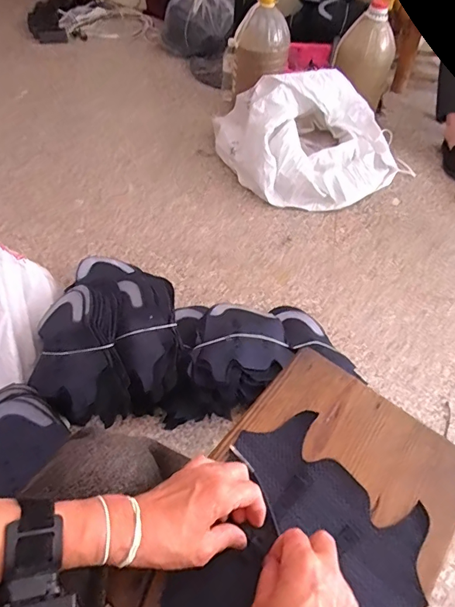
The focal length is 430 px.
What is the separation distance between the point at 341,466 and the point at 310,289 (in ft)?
2.395

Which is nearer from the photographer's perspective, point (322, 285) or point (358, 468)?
point (358, 468)

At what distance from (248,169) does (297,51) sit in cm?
79.5

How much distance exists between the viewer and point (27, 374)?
0.868 m

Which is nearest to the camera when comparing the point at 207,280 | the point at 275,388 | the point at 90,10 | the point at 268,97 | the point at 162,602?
the point at 162,602

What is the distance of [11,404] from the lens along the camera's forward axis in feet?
2.707

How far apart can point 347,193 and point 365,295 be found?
1.209ft

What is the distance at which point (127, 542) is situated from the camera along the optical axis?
1.025 feet

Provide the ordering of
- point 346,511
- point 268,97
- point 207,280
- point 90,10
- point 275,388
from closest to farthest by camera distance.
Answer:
1. point 346,511
2. point 275,388
3. point 207,280
4. point 268,97
5. point 90,10

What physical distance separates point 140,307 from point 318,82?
98.3 centimetres

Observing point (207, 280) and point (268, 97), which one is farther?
point (268, 97)

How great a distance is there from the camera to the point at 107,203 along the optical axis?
1.283 meters

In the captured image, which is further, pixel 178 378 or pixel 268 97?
pixel 268 97

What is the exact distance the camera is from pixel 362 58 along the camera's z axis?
1.441m

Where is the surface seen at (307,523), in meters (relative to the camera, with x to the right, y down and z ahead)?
(0.076, 0.210, 0.410)

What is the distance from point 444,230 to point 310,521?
1.162 meters

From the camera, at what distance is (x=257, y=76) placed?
1.486 meters

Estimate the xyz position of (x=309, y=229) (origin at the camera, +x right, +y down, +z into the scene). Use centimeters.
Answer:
(24.2, -21.9, 127.5)

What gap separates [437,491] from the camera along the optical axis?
434 mm

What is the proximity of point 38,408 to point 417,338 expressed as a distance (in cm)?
87.3

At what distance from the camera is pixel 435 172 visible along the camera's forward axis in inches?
58.32

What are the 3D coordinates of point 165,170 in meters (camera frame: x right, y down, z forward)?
(-0.203, -0.434, 1.402)

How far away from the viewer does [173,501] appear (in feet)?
1.128
